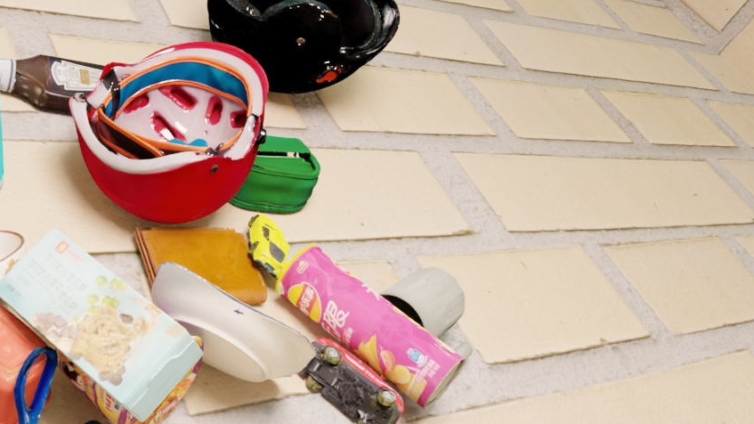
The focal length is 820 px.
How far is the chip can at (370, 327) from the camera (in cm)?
88.7
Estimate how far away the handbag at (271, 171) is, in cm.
105.1
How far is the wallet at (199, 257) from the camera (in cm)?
90.4
